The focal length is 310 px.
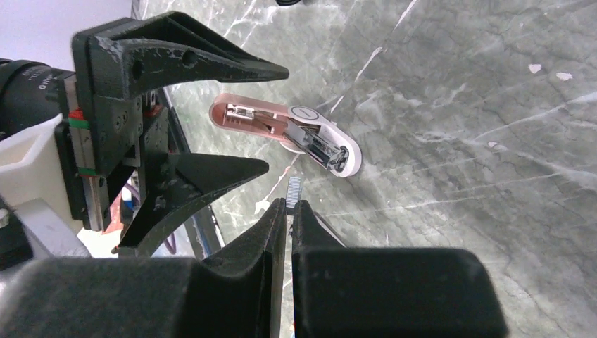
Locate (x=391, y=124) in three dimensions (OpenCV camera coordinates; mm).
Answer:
(53, -26, 184)

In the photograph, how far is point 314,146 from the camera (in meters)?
0.220

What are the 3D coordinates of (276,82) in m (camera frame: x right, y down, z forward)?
(-0.024, -0.075, 0.269)

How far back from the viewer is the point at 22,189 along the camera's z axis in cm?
10.6

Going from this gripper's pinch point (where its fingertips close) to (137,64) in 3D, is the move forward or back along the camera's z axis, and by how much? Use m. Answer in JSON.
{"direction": "back", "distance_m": 0.027}

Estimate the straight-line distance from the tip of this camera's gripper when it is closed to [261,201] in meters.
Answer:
0.171

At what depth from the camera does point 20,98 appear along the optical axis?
14.3 cm

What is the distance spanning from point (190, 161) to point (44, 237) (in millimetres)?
140

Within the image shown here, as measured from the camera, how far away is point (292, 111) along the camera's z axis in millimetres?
219

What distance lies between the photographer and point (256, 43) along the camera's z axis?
0.936ft

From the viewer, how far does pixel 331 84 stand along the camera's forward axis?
21.8cm

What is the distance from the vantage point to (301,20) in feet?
0.766

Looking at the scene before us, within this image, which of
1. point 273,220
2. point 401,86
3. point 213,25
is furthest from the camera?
point 213,25

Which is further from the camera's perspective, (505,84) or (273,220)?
(505,84)

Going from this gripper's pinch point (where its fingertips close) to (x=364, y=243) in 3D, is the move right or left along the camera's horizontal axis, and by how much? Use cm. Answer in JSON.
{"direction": "right", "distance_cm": 4.8}

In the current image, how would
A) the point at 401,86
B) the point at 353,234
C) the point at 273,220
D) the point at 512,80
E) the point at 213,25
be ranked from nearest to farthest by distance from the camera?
the point at 273,220
the point at 512,80
the point at 401,86
the point at 353,234
the point at 213,25

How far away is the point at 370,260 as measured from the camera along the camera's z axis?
3.3cm

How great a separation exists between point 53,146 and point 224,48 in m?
0.110

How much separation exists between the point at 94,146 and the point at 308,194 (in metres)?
0.159

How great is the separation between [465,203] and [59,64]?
31.20 inches

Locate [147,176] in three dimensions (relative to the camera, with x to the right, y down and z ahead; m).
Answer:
(-0.099, 0.006, 0.192)

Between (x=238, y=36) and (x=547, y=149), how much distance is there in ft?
0.915

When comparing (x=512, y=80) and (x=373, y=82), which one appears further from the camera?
(x=373, y=82)

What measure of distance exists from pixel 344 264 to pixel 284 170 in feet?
0.802

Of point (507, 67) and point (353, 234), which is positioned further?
point (353, 234)

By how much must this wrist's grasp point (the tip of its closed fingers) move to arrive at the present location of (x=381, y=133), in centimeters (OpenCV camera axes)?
(5.4, -4.0, 4.1)

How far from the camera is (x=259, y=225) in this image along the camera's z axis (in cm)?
10.8
